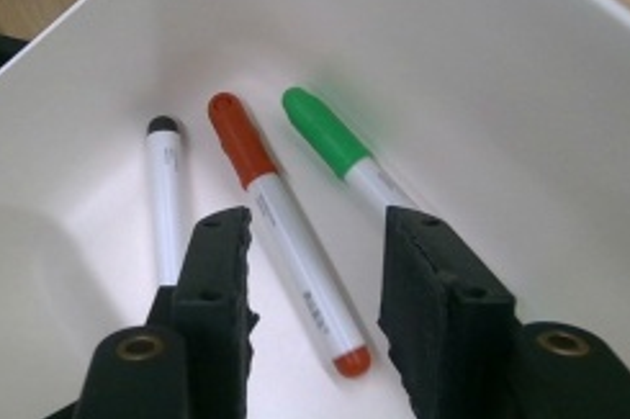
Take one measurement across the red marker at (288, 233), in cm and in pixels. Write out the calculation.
Real span ≈ 13.5 cm
Endpoints: (219, 93), (358, 375)
Apparent span = sqrt((358 - 219)^2 + (375 - 93)^2) = 314 px
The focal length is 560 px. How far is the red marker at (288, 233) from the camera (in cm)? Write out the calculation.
Depth = focal length * real span / apparent span = 560 * 13.5 / 314 = 24.1 cm
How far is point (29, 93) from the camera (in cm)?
20.3
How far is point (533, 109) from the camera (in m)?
0.141
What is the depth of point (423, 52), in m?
0.172
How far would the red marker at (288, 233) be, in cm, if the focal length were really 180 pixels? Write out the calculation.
Depth = focal length * real span / apparent span = 180 * 13.5 / 314 = 7.7 cm
